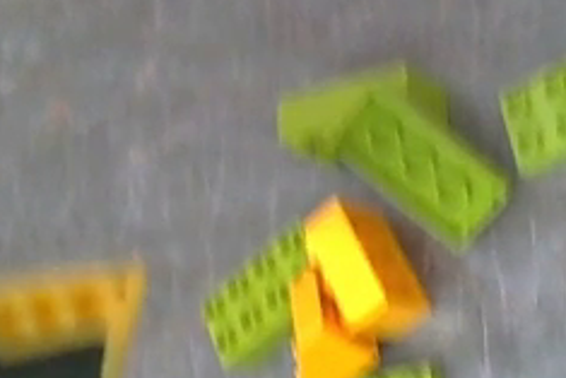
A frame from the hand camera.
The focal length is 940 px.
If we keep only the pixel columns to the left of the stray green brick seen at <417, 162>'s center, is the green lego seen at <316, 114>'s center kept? yes
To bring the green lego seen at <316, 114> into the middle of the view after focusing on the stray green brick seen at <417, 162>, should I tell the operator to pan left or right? left
